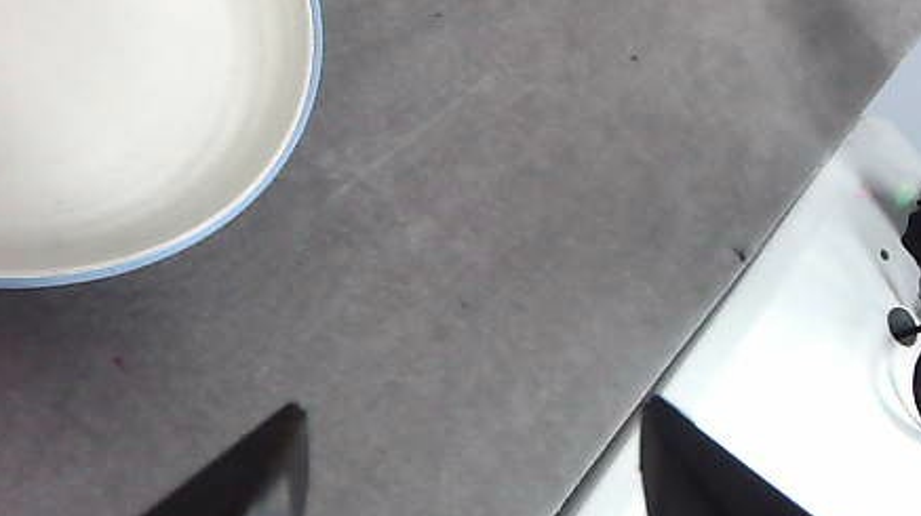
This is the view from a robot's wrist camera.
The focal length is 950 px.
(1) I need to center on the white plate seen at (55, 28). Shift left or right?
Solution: Left
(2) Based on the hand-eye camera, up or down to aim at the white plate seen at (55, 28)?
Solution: Up
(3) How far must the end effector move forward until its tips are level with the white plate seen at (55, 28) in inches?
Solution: About 8.0 inches
